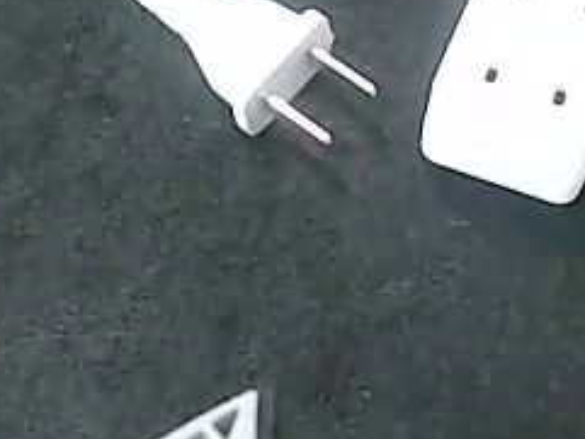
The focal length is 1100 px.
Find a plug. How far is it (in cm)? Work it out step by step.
Position in the image: (260, 52)
Edge pixels: (206, 79), (291, 10)
Size in the image = √((291 − 206)² + (79 − 10)²) = 109 px
Actual size ≈ 2.0 cm
Depth = focal length × actual size / size in the image = 1100 × 2.0 / 109 = 20.2 cm
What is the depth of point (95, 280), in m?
0.195
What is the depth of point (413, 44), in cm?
21.2
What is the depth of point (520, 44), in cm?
18.8
